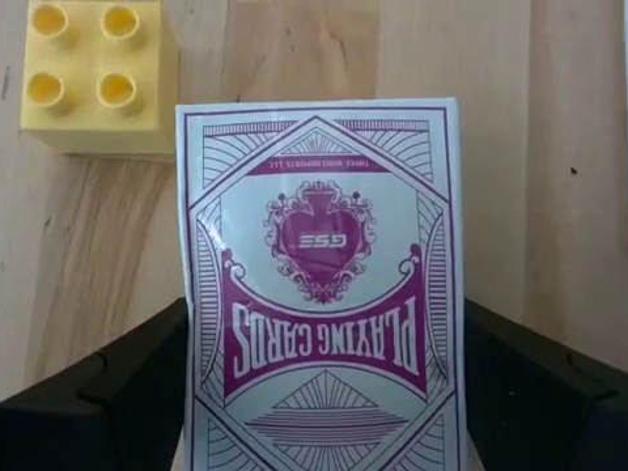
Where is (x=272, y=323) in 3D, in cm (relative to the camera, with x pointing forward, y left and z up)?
(8.7, 0.9, -1.8)

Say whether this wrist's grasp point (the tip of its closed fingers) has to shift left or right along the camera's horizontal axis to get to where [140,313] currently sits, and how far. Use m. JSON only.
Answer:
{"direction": "left", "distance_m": 0.047}

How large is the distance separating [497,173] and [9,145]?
5.21 inches

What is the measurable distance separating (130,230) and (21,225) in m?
0.029

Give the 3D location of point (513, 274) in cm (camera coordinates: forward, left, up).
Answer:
(11.7, -5.3, -1.0)

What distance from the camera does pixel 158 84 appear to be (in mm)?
93

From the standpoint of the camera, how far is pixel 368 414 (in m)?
0.087

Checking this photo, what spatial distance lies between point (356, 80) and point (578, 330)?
9.0 centimetres

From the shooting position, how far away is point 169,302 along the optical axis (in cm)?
10.8

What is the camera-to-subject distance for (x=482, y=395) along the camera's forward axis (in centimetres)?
8.6

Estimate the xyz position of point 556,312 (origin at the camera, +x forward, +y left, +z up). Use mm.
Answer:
(117, -64, -20)

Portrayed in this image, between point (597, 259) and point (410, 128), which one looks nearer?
point (410, 128)

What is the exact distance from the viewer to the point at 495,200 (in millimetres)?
119

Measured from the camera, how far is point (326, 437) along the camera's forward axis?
0.086 meters

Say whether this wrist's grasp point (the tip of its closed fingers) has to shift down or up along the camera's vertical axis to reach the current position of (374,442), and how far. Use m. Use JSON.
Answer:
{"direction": "down", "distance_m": 0.022}

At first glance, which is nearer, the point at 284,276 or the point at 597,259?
the point at 284,276

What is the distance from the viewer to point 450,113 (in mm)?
95

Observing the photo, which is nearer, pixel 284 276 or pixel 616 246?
pixel 284 276

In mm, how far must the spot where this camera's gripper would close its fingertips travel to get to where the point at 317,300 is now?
23

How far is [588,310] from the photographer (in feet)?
0.387

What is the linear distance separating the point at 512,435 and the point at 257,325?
0.167ft

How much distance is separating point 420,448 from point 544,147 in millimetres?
86

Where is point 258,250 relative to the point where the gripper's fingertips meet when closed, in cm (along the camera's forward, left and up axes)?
(-2.1, 1.4, 1.7)

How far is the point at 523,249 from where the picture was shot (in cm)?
11.8

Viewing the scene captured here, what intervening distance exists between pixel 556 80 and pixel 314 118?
3.02 inches
